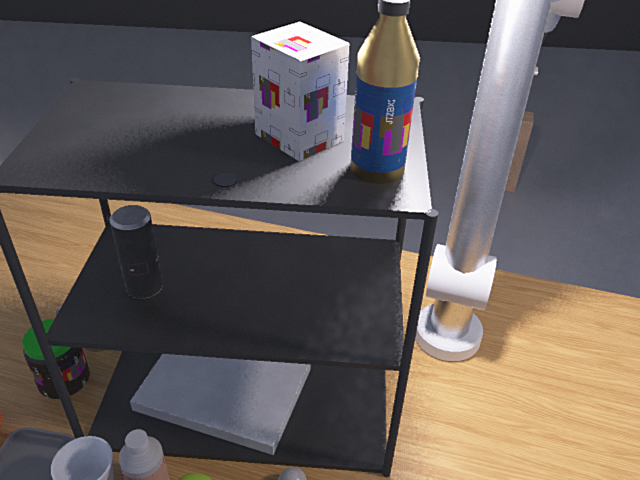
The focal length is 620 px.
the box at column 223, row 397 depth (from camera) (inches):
40.9
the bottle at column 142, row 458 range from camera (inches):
34.3
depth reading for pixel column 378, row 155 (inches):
26.4
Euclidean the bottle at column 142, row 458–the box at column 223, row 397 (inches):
7.6
